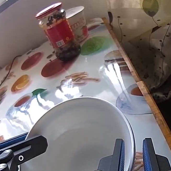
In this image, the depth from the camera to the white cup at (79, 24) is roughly 16 inches.
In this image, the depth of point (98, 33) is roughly 18 inches.
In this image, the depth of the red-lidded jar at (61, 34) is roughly 14 inches.
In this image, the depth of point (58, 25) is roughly 13 inches.
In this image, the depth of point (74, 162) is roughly 6 inches.
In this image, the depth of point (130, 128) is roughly 4 inches.
